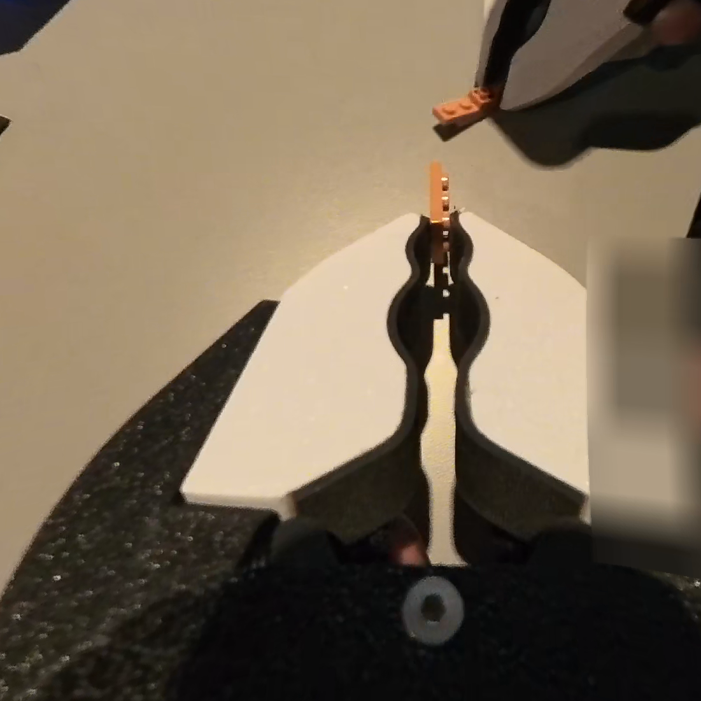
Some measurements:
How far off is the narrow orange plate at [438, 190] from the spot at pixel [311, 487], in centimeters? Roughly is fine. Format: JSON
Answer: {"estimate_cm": 9}
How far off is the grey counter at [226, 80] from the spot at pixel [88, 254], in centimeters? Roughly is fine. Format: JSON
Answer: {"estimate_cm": 8}
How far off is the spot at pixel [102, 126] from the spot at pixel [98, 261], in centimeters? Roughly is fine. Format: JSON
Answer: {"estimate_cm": 5}
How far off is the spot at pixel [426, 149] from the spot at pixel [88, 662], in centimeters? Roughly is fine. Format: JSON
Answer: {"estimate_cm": 17}
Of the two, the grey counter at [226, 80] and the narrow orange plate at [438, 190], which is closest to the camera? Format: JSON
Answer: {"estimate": "narrow orange plate"}
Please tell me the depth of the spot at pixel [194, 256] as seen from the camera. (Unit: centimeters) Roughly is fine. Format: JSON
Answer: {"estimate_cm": 18}
